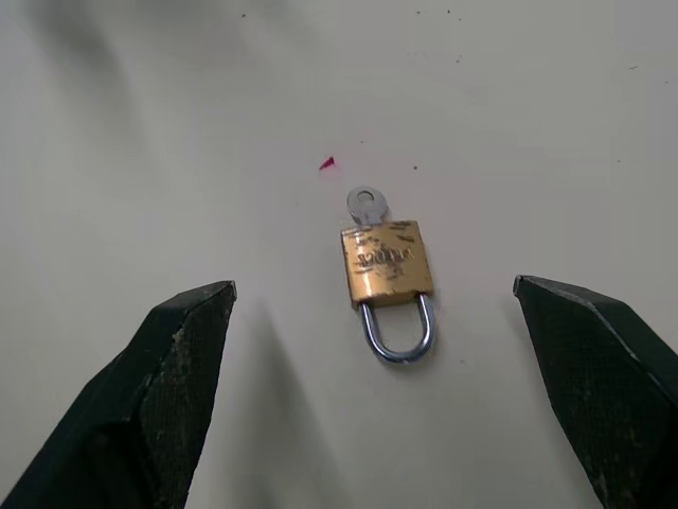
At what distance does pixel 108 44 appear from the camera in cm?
17.4

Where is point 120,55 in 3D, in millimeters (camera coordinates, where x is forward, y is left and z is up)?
(171, 88, 82)

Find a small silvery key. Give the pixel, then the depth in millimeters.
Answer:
[366,202], 132 millimeters

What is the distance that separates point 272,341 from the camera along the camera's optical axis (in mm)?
115

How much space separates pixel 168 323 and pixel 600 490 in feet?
0.256

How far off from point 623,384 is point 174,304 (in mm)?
76

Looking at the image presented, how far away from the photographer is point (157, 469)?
0.205ft

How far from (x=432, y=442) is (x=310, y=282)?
53mm

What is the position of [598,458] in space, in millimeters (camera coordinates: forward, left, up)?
(69, -44, -34)

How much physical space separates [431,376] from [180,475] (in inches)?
2.53

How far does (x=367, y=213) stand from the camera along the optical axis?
128 millimetres

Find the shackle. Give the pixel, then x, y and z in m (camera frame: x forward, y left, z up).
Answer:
[398,330], at (0.114, -0.018, -0.021)

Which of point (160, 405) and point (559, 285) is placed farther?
point (559, 285)

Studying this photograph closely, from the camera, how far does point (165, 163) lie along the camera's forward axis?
0.145 metres

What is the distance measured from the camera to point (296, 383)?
0.110 metres

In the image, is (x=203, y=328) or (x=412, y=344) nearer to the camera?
(x=203, y=328)

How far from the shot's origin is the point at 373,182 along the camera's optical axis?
136 millimetres

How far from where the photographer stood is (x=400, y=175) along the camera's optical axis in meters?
0.137
